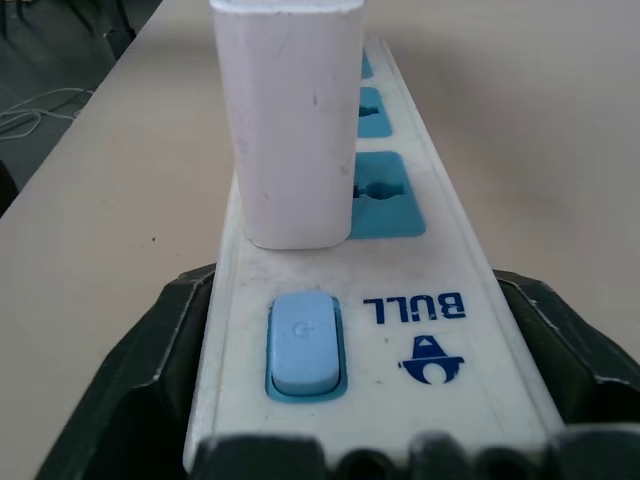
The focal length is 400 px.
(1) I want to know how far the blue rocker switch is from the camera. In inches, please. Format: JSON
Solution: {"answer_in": 2.6}
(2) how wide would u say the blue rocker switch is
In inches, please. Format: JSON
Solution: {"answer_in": 0.4}
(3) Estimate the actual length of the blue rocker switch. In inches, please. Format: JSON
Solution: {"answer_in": 0.7}
